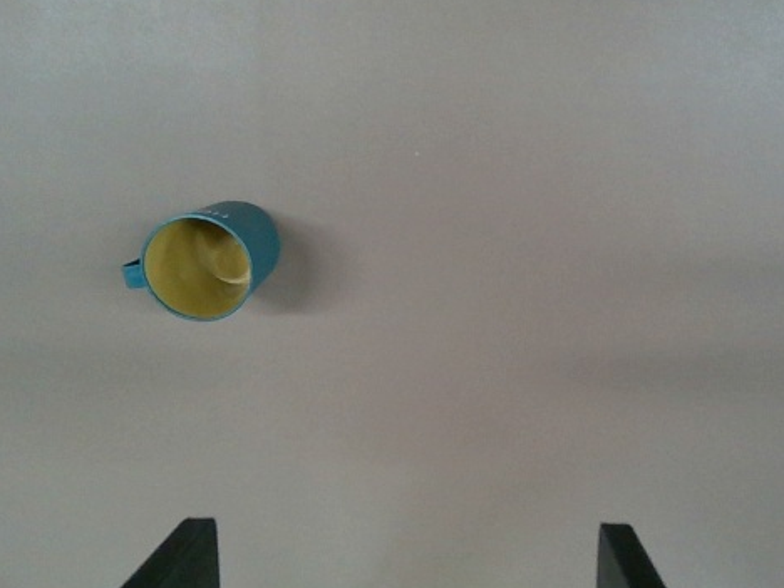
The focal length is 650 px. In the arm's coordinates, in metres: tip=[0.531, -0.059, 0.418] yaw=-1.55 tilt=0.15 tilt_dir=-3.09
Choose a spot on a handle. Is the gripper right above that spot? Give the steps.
Handle: at (134, 272)
Where the gripper would land: (436, 244)
Offset right in the picture ~ -0.230 m
Offset up in the picture ~ -0.005 m
Picture right, in the arm's axes = (cos(yaw), sin(yaw)) = (cos(-1.55), sin(-1.55)) = (0.021, -1.000)
Picture up, in the arm's axes = (-sin(yaw), cos(yaw)) = (1.000, 0.021)
Move = offset right * picture right + offset up * picture up = -0.230 * (0.021, -1.000) + (-0.005) * (1.000, 0.021) = (-0.010, 0.230) m
Target = tip + move = (0.531, -0.059) + (-0.010, 0.230) = (0.521, 0.171) m
Distance to move = sqrt((-0.010)**2 + 0.230**2) = 0.230 m
Lined up (within 0.02 m)? 0.230 >= 0.02, so no
